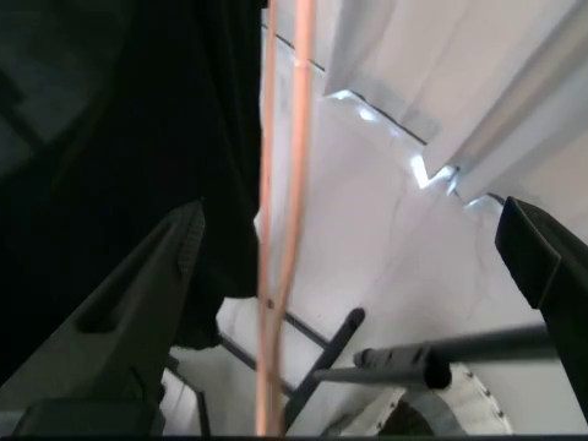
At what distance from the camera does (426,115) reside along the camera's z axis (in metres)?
1.179

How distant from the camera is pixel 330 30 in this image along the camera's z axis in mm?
1167

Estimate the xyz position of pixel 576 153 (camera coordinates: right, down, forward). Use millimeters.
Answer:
(669, -159, 888)

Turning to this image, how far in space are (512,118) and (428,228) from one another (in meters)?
0.392

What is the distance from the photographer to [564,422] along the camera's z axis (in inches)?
40.10

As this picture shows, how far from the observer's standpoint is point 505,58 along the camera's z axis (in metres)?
0.811

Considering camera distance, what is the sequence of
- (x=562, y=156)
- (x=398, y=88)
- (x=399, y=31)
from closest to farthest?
(x=562, y=156) < (x=399, y=31) < (x=398, y=88)

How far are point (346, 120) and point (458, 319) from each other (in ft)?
2.282

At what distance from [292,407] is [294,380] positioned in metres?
0.065

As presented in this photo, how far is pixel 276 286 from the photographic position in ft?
3.547

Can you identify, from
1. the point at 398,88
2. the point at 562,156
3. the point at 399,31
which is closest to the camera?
the point at 562,156

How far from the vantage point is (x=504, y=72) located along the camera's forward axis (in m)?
0.827

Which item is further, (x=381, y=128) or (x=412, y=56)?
(x=381, y=128)

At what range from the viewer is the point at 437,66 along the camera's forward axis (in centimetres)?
104.0

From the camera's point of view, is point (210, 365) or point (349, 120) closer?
point (210, 365)

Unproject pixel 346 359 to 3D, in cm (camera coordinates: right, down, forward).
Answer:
(13.6, 36.2, 102.5)

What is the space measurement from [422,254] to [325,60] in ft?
2.235

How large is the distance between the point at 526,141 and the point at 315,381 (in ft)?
2.543

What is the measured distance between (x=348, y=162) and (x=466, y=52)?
44.5 centimetres

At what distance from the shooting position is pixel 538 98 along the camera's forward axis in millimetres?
827

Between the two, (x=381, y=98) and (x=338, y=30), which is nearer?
(x=338, y=30)

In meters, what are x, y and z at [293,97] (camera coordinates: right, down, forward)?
(0.000, -0.400, 1.293)

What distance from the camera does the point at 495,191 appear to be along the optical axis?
111.0 cm
